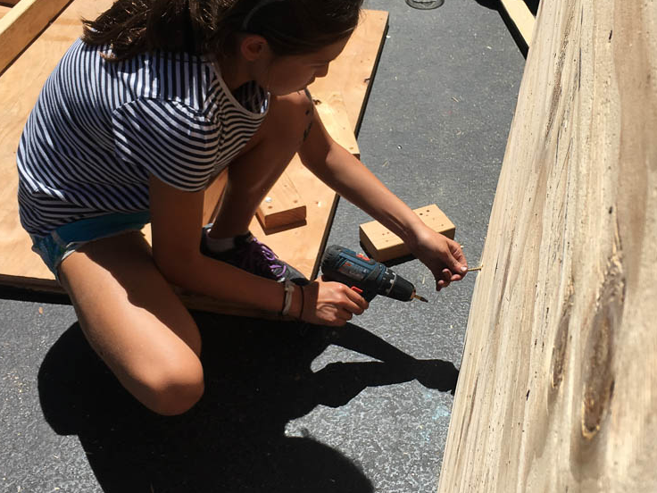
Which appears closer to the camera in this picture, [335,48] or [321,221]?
[335,48]

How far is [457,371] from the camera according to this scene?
2200 millimetres

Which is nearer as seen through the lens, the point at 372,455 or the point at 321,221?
the point at 372,455

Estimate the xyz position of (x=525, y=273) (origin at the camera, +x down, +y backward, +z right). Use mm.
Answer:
(26, -759, 186)

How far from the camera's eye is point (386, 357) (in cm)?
223

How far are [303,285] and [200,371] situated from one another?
400 millimetres

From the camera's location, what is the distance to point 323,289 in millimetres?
2122

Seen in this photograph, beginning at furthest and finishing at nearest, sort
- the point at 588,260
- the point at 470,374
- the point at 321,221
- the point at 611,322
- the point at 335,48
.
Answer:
the point at 321,221 > the point at 335,48 > the point at 470,374 > the point at 588,260 > the point at 611,322

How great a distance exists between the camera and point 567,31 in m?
0.88

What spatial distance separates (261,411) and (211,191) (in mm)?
786

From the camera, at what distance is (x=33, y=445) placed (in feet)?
6.75

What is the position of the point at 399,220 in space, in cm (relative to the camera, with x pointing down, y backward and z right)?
(-7, -223, 20)

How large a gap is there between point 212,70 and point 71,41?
1.82m

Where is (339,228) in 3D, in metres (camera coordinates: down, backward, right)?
(-0.06, -2.65, 0.04)

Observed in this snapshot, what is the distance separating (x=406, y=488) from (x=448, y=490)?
0.79 metres

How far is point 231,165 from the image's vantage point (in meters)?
2.26

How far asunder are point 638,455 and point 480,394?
0.66 metres

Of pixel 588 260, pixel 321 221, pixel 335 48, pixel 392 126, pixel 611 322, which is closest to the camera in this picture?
pixel 611 322

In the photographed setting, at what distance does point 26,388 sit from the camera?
2197mm

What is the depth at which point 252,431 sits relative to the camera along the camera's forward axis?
81.4 inches

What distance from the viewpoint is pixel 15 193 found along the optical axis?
269 cm

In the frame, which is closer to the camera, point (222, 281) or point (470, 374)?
point (470, 374)

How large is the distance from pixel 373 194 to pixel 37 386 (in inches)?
40.8
